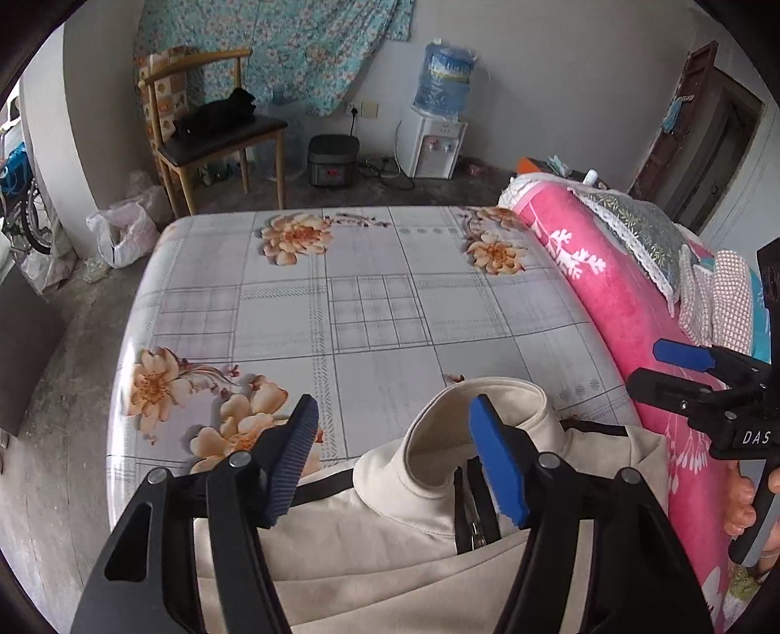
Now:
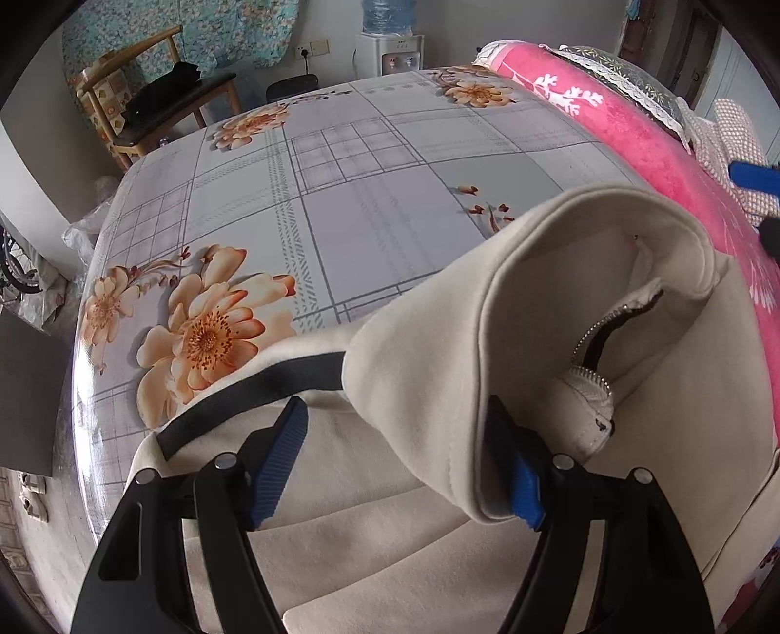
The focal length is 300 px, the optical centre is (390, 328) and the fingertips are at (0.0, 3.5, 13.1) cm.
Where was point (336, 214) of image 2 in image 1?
[358, 383]
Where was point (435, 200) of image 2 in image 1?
[430, 386]
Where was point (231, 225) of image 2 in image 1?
[275, 361]
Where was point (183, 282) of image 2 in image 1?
[233, 399]
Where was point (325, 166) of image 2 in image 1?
[355, 325]
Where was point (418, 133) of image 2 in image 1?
[434, 305]
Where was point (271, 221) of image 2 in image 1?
[309, 372]
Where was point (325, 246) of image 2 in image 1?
[347, 410]
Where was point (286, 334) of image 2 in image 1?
[315, 470]
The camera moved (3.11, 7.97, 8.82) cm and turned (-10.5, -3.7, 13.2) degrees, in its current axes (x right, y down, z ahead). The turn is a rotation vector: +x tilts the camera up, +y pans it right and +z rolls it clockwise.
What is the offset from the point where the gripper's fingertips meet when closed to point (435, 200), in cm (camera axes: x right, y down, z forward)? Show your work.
Match in image 1: (430, 386)
Lens distortion: too large to triangulate
Depth ~ 19.4 cm
Right of the camera ~ 3.2 cm
Down from the camera ~ -8.9 cm
From the fingertips = (right, down, depth) - fingertips = (3.2, -8.9, 19.4) - (0.0, 3.5, 13.1) = (3.2, -12.4, 6.3) cm
Would closing now pinch that exact spot? no
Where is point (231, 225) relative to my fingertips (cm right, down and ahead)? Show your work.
Match in image 1: (275, 361)
Lens distortion: too large to triangulate
Depth ~ 19.0 cm
Right of the camera ~ -11.7 cm
Down from the camera ~ -7.6 cm
From the fingertips = (right, down, depth) - fingertips = (-11.7, -7.6, 19.0) - (0.0, 3.5, 13.1) = (-11.7, -11.1, 5.9) cm
Would closing now pinch that exact spot? no
